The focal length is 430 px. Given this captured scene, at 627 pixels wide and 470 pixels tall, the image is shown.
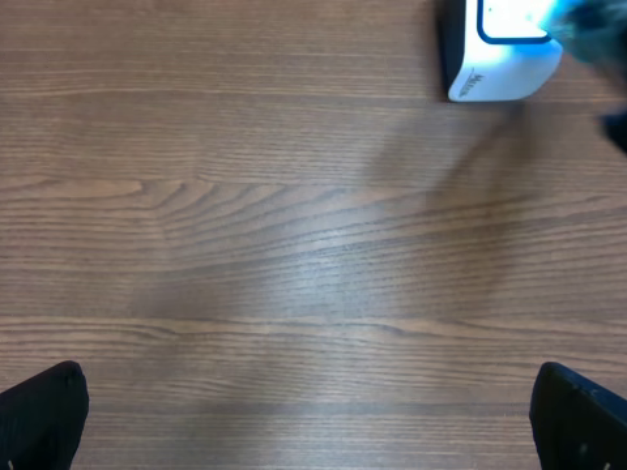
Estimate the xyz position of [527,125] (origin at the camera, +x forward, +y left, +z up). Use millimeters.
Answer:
(423, -211, 108)

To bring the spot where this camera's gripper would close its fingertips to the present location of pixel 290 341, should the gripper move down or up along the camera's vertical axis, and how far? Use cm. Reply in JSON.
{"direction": "down", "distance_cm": 5.9}

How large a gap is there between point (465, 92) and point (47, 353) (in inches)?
17.29

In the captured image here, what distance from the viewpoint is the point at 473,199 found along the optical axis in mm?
406

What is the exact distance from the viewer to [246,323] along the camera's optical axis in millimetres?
369

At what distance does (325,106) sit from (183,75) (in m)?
0.139

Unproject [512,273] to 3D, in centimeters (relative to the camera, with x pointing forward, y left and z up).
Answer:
(39.7, -18.5, -3.6)

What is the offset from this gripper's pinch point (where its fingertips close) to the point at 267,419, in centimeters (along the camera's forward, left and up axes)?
(26.2, 3.6, -12.3)

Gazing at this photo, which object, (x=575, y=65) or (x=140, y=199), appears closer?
(x=140, y=199)

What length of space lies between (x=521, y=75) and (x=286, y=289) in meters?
0.283

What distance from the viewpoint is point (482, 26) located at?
358mm

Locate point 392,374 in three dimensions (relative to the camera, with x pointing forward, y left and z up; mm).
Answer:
(372, -69, -122)

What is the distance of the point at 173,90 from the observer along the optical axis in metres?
0.397

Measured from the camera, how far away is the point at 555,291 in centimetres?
39.8

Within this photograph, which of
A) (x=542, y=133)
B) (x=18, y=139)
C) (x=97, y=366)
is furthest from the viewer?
(x=542, y=133)

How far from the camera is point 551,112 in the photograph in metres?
0.428

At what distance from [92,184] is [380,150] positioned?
26.7 cm

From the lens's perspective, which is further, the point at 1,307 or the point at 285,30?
the point at 285,30

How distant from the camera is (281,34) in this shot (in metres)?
0.417

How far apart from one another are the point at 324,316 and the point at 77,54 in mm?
339

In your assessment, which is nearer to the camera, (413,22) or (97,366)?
(97,366)

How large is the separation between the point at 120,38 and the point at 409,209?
321 millimetres

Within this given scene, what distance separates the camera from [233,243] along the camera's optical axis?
379mm

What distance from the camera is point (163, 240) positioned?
0.374m

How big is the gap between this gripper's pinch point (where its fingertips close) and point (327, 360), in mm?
285

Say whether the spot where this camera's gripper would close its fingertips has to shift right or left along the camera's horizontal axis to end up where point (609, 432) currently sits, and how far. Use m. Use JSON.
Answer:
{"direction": "right", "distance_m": 0.050}

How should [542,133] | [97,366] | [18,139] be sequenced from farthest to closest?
[542,133], [18,139], [97,366]
